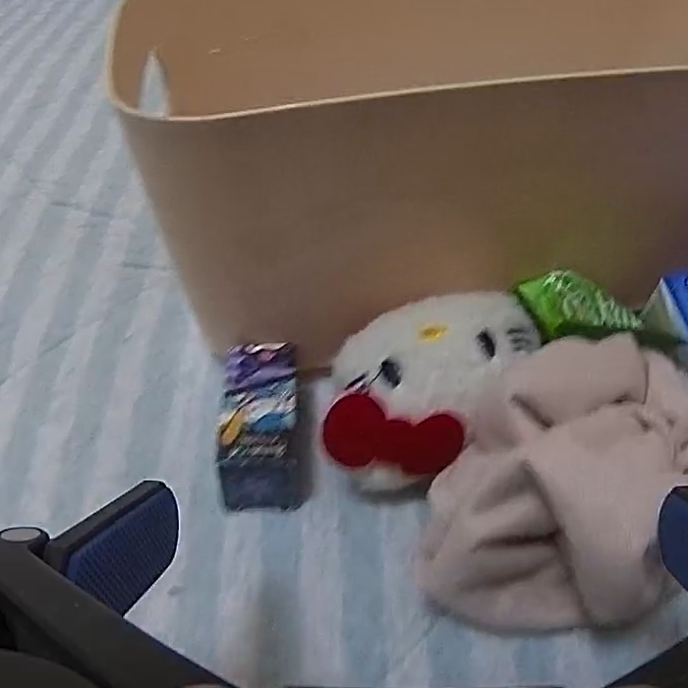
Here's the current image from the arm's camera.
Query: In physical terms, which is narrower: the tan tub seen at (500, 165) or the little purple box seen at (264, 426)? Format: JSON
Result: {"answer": "little purple box"}
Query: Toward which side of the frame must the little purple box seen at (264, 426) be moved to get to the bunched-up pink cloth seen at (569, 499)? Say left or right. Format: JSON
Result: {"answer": "right"}
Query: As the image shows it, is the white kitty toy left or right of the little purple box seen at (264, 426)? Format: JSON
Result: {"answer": "right"}
